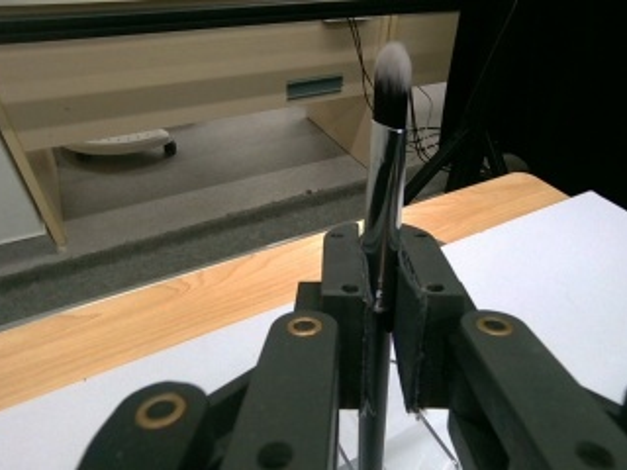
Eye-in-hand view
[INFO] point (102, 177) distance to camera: 1.68 metres.
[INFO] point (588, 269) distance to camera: 0.42 metres.
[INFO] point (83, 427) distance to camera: 0.29 metres.
